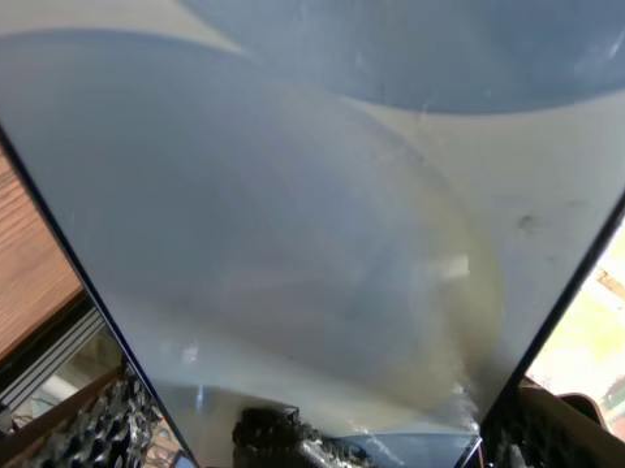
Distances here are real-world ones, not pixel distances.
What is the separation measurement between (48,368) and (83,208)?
0.365m

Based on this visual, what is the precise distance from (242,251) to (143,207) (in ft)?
0.053

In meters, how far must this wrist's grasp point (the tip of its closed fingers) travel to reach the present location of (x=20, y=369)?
0.334

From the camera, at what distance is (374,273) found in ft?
0.218

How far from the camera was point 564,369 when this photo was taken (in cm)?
113.6

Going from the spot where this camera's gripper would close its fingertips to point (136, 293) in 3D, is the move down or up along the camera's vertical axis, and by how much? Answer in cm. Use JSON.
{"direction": "up", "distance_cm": 2.4}

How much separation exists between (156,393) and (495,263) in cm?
7.1

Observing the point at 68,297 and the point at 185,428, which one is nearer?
the point at 185,428

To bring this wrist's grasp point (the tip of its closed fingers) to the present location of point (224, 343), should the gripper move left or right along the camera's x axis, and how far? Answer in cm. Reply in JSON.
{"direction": "left", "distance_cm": 1.8}

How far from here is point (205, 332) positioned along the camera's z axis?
77 mm

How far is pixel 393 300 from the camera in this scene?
0.069m

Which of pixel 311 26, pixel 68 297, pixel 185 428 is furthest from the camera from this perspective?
pixel 68 297

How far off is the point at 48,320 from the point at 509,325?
0.384 meters

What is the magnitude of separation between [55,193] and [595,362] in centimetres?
134.5

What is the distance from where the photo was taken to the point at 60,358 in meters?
0.365

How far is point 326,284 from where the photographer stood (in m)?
0.069

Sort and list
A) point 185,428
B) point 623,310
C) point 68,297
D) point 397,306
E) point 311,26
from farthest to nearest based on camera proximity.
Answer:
point 623,310 → point 68,297 → point 185,428 → point 397,306 → point 311,26

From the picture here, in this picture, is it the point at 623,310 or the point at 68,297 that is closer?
the point at 68,297

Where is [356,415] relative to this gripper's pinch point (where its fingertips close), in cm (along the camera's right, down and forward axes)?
(0.7, 0.5, -0.6)

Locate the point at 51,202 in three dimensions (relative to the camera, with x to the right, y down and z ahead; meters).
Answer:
(-0.039, -0.005, 0.064)

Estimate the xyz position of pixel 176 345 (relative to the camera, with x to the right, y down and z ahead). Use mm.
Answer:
(-25, 21, 80)

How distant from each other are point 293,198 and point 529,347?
4.8cm

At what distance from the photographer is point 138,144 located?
58mm

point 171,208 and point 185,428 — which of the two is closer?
point 171,208

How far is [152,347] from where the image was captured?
3.18 inches

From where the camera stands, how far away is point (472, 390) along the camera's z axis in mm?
79

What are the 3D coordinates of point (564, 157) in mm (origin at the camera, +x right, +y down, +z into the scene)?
(32, -10, 52)
